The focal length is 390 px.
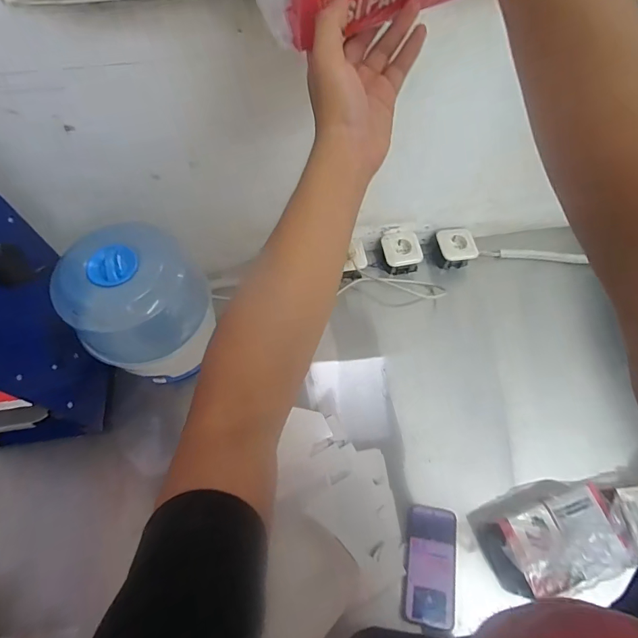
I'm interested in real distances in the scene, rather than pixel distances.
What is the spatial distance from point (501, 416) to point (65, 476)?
1008mm

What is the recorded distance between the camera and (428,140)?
79.0 cm

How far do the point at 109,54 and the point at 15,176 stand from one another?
0.261 metres

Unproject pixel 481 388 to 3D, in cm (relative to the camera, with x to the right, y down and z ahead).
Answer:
(44.1, 18.7, 105.4)

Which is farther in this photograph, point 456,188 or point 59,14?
point 456,188

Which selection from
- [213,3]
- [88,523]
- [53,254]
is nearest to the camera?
[213,3]

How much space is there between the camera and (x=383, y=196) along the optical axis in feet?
2.786

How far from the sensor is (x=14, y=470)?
738mm

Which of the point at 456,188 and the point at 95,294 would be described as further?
the point at 456,188

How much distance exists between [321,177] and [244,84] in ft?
1.130

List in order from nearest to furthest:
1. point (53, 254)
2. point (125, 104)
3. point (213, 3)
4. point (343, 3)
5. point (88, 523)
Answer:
point (343, 3), point (213, 3), point (125, 104), point (53, 254), point (88, 523)

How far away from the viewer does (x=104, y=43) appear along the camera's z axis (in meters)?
0.499

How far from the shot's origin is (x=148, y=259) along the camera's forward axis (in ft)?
1.988

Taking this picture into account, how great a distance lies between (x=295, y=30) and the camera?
0.343 meters

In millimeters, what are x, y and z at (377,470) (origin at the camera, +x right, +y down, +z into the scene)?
(103, 265, 688)

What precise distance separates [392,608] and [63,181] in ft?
2.730

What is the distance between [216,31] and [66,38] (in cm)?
17.7

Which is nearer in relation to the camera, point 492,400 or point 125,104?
point 125,104

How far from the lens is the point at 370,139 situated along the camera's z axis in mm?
343

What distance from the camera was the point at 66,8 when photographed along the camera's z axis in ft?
1.476

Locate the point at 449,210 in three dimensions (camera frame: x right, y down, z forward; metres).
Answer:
(0.286, -0.237, 0.859)

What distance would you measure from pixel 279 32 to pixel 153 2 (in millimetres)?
216

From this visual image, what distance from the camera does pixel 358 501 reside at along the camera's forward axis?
65.3cm
